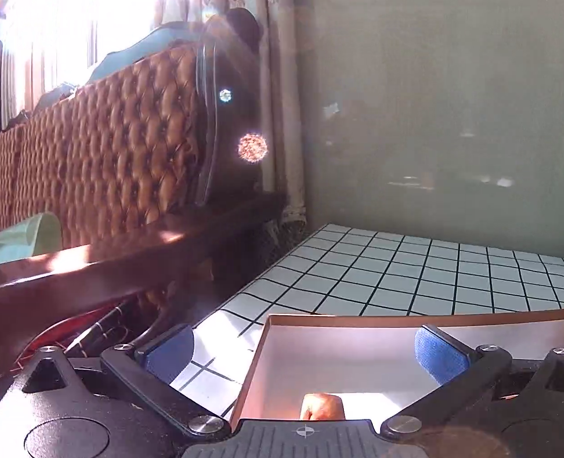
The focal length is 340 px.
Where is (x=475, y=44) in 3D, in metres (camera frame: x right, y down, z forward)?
(0.309, -0.309, 0.427)

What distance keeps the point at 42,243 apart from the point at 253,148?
554mm

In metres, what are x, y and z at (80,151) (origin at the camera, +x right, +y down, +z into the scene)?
(-0.483, -0.187, 0.690)

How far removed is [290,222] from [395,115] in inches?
10.98

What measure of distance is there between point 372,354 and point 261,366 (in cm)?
9.2

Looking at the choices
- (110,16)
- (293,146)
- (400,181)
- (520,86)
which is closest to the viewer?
(520,86)

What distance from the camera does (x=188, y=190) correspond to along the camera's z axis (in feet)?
1.715

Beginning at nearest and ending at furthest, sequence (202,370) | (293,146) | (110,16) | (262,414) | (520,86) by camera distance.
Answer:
(262,414) < (202,370) < (520,86) < (293,146) < (110,16)

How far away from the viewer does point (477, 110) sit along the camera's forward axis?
0.461 metres

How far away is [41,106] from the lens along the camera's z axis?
946 millimetres

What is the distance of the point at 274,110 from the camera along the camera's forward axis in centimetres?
59.5

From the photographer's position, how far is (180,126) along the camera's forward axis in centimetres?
51.2

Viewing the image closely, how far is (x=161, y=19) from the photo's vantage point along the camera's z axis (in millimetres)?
621

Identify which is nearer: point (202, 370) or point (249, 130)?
point (202, 370)

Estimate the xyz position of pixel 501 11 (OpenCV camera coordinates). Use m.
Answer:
(0.350, -0.368, 0.382)

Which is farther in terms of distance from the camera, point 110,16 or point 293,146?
point 110,16

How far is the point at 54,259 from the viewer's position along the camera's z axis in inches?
11.56

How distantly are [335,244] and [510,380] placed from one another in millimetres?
457

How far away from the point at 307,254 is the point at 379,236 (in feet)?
0.463

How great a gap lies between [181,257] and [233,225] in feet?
0.361

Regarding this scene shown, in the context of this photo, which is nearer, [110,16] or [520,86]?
[520,86]

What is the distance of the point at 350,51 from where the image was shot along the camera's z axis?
1.769 feet

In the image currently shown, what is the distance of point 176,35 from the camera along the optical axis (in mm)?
569
